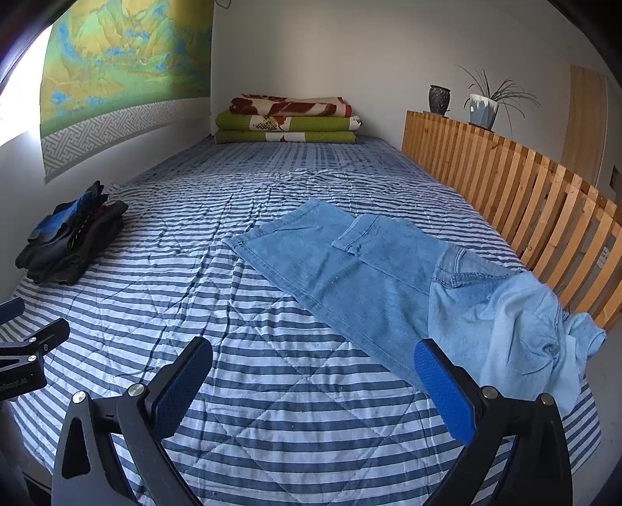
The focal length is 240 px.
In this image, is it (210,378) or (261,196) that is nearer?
(210,378)

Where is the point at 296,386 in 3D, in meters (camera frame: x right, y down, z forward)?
(-0.015, 0.122, 0.228)

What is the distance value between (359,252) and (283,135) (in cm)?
112.1

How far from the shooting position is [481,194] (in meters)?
0.617

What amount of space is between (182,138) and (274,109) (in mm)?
591

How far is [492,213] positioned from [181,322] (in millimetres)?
818

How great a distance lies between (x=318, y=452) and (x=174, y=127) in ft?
5.102

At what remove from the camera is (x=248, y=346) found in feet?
0.864

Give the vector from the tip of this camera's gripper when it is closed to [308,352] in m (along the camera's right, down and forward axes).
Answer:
(-0.005, 0.058, 0.132)

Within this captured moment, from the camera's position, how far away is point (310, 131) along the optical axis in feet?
3.959

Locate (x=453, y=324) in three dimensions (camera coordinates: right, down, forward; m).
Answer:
(0.187, 0.074, 0.272)

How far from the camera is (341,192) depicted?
0.647 meters

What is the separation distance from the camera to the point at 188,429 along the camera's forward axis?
17.7 centimetres

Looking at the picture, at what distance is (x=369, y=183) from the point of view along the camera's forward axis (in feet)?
2.327

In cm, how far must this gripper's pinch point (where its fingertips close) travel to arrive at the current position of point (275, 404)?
13.4

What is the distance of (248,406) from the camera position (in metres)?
0.207

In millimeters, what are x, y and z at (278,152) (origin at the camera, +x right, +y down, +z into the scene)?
(-153, -540, 1028)

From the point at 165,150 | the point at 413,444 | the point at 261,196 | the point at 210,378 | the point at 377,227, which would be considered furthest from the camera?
the point at 165,150

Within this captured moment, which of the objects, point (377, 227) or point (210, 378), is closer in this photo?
point (210, 378)

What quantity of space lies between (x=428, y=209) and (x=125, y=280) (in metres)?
0.733

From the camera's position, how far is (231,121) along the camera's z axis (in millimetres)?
1179

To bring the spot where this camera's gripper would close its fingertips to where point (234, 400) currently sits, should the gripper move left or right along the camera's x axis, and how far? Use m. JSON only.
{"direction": "left", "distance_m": 0.079}

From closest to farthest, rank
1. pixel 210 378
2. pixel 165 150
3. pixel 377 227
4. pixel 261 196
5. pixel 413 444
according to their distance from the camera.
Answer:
1. pixel 413 444
2. pixel 210 378
3. pixel 377 227
4. pixel 261 196
5. pixel 165 150

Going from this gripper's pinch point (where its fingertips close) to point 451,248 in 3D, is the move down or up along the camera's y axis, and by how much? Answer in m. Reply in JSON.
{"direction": "up", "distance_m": 0.074}

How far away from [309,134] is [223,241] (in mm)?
1064

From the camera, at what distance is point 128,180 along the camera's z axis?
810 millimetres

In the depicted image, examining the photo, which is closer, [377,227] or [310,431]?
[310,431]
